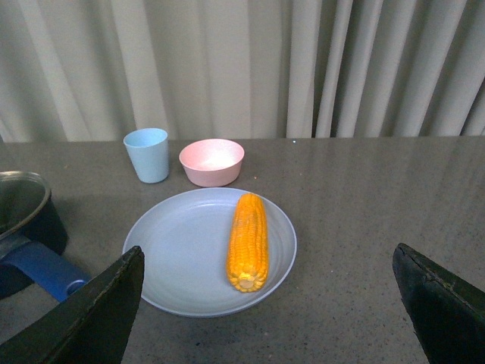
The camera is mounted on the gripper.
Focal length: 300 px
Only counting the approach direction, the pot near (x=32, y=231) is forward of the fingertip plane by 20.6 centimeters.
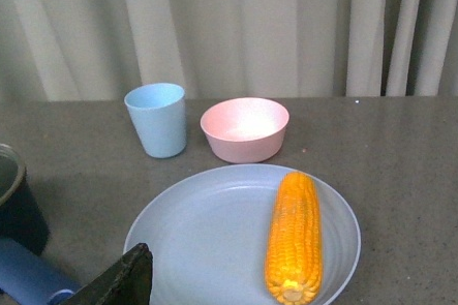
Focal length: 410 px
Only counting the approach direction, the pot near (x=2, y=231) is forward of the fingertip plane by 20.5 centimeters.
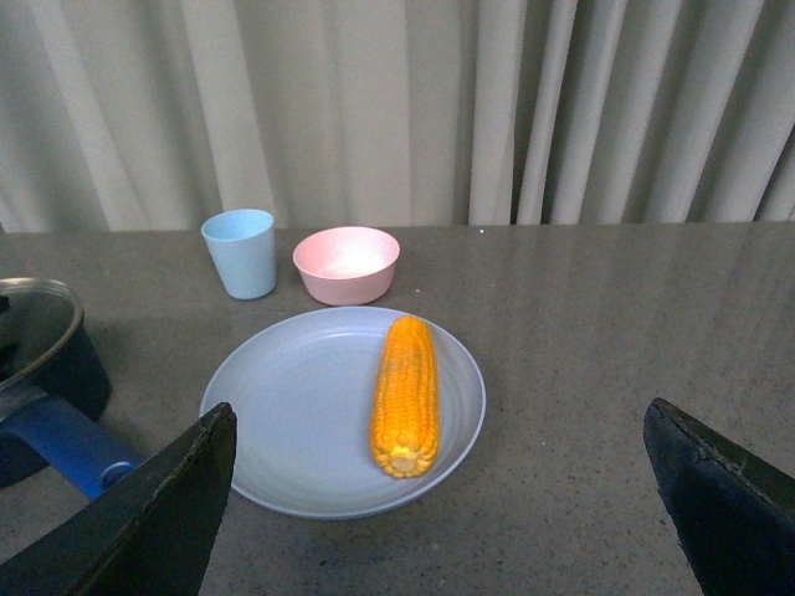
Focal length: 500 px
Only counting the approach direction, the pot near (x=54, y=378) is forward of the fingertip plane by 20.7 centimeters.
